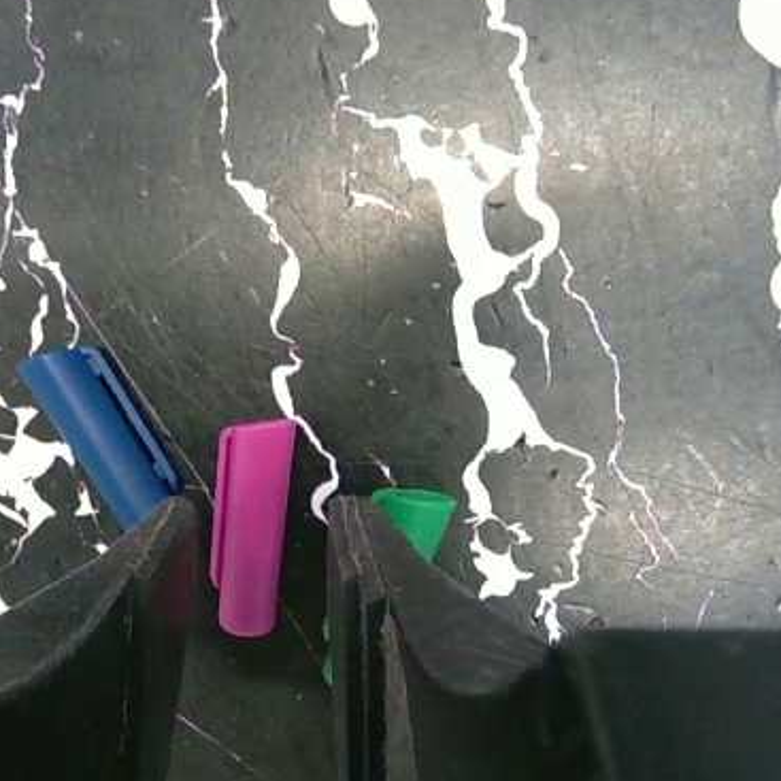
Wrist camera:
Operator: If this photo were printed on thin paper and held up to a light, would the green cap at (x=420, y=511) look to the left or right of the purple cap at (x=254, y=452) when seen from the back?
Robot: left
Operator: From the camera's view, does putting your hand on the left side of the green cap at (x=420, y=511) and pushing move the green cap at (x=420, y=511) toward the purple cap at (x=254, y=452)?
Robot: no
Operator: If the items were numbered upward starting from the bottom of the picture, which of the green cap at (x=420, y=511) or the blue cap at (x=75, y=384) gets the smaller number?
Robot: the green cap
Operator: Scanning upward from the bottom edge of the image, which of the blue cap at (x=75, y=384) or the green cap at (x=420, y=511) do you hit first?
Robot: the green cap
